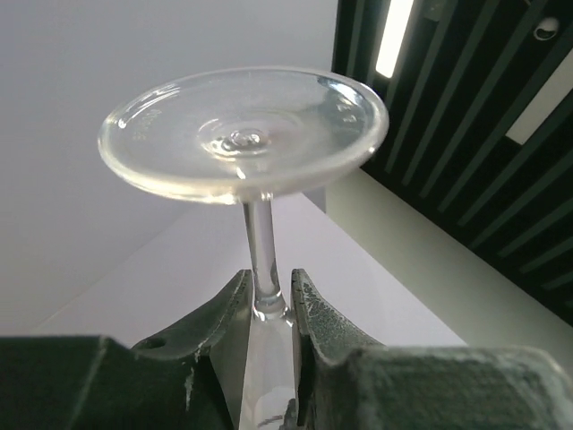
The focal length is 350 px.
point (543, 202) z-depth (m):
1.74
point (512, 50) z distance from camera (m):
1.37
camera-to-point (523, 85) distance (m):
1.43
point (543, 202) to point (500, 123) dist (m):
0.49
